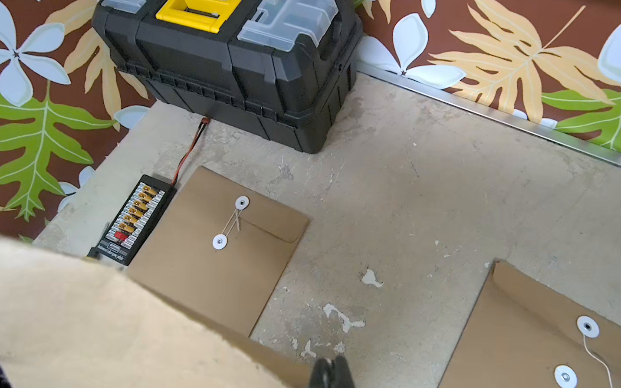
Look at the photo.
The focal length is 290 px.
(1) Which one is closer up, pixel (450, 340) or pixel (428, 82)?
Solution: Pixel (450, 340) is closer.
(2) From the camera's point of view, is pixel (600, 22) more than 22 in away? Answer yes or no.
Solution: no
(3) How far into the scene is pixel (511, 36), counting from the camera? In inches, please.
Solution: I'd estimate 16.5 in.
(4) From the camera's point of view, how much farther is pixel (145, 149) than pixel (618, 265)? In inches, please.
Solution: 9.4 in.
